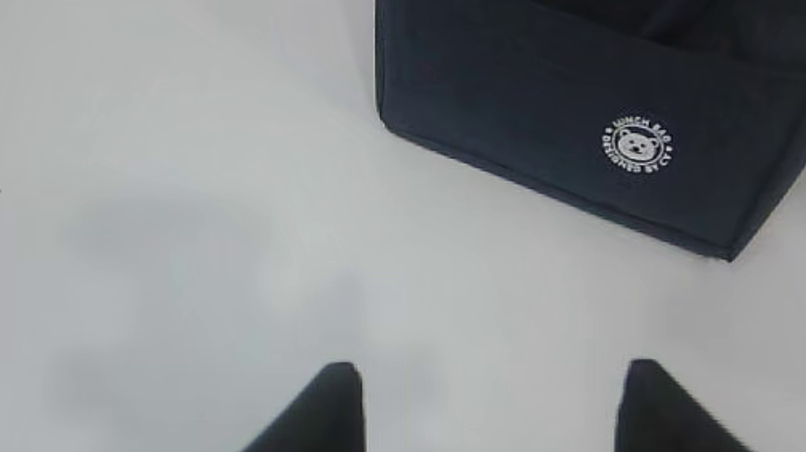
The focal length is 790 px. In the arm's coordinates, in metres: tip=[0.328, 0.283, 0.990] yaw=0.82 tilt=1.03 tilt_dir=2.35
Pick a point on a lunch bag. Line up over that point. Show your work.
Lunch bag: at (636, 29)
Going straight down, the gripper lands: below the picture
Gap right in the picture ≈ 0.073 m
Gap up in the picture ≈ 0.224 m
Picture right, in the arm's axes = (cos(yaw), sin(yaw)) = (cos(0.82), sin(0.82)) = (0.682, 0.731)
Picture up, in the arm's axes = (-sin(yaw), cos(yaw)) = (-0.731, 0.682)
Move = gap right × picture right + gap up × picture up = 0.073 × (0.682, 0.731) + 0.224 × (-0.731, 0.682) = (-0.114, 0.206) m
New position = tip + move = (0.328, 0.283) + (-0.114, 0.206) = (0.214, 0.489) m
Length of the move = √((-0.114)² + 0.206²) = 0.235 m
Lined up already (within 0.02 m)? 0.235 ≥ 0.02, so no
